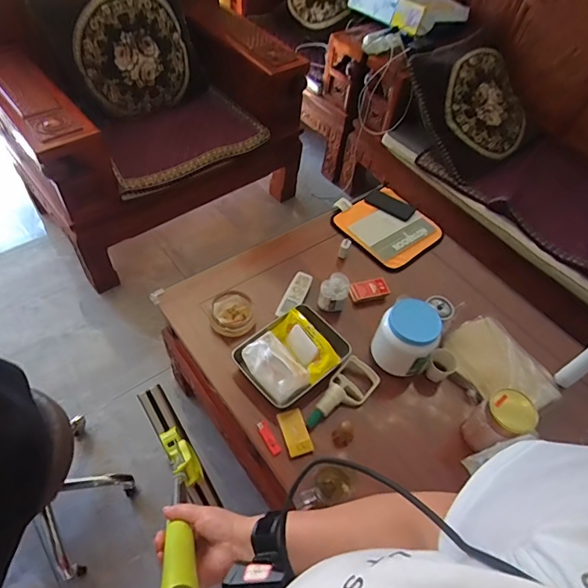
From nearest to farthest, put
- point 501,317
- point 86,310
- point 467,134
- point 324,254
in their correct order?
point 501,317 < point 324,254 < point 467,134 < point 86,310

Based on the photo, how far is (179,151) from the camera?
1.70 metres

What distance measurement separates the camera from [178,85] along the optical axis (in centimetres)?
184.9

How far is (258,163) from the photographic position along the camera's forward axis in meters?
1.98

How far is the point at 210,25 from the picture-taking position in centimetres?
181.4

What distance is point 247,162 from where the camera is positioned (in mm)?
1949

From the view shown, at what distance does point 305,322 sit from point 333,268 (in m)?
0.34

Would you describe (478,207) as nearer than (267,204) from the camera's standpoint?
Yes

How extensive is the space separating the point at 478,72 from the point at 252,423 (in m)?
1.79

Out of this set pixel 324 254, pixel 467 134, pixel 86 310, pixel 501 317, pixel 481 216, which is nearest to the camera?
pixel 501 317

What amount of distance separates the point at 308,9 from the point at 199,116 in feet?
3.41

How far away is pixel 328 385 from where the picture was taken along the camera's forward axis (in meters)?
1.06

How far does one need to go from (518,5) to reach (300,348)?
213.2 centimetres

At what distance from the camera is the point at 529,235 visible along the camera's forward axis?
1563 millimetres

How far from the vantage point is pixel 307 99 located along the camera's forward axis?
2259 mm

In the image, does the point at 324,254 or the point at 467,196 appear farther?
the point at 467,196

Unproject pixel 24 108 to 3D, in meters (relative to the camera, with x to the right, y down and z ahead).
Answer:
(-0.850, -0.586, 1.408)

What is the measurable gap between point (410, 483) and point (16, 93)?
1637 mm

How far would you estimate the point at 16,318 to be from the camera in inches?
66.42

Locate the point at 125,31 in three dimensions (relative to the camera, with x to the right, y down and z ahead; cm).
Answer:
(-60.5, -94.3, 160.1)

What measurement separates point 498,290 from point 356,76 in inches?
49.17

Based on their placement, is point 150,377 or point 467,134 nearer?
point 150,377

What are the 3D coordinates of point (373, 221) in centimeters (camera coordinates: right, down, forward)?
(26.0, -23.6, 145.7)
